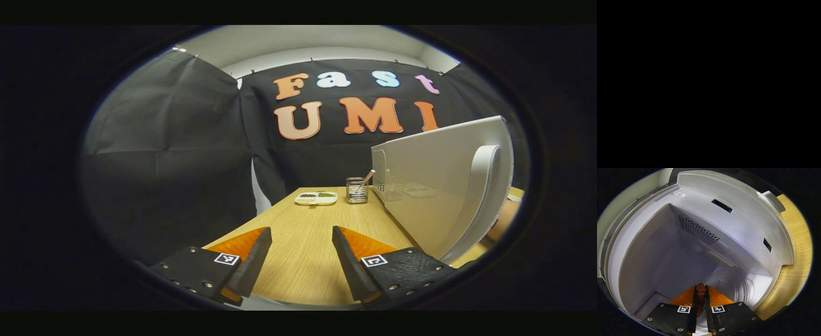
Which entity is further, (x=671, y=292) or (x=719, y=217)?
(x=671, y=292)

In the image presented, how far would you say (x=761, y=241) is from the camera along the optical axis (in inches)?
2.80

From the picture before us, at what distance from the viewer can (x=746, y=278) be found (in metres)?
0.136

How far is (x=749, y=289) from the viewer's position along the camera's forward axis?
0.115m

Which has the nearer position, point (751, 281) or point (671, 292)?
point (751, 281)

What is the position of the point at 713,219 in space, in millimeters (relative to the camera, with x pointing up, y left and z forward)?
(32, -4, 58)

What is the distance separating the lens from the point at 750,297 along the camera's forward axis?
9.9 centimetres

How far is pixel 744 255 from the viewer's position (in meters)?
0.085

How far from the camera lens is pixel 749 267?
114 millimetres

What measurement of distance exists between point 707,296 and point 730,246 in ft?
0.279

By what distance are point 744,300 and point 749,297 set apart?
0.43 inches

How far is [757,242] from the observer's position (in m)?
0.070

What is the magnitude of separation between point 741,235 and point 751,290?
0.410 feet

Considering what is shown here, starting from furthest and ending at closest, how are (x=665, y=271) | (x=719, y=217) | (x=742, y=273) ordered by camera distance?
(x=665, y=271) → (x=742, y=273) → (x=719, y=217)

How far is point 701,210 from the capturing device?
5.5cm

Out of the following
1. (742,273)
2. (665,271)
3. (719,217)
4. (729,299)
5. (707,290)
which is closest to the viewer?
(719,217)

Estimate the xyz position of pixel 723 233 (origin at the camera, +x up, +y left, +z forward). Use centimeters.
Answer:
(1.9, -1.4, 6.5)

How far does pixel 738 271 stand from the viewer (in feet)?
0.560

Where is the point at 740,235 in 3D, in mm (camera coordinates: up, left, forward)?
(18, -31, 65)

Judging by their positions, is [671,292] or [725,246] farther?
[671,292]

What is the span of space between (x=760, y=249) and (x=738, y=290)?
0.115 meters

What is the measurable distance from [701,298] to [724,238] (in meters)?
0.100

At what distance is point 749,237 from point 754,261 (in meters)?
0.037
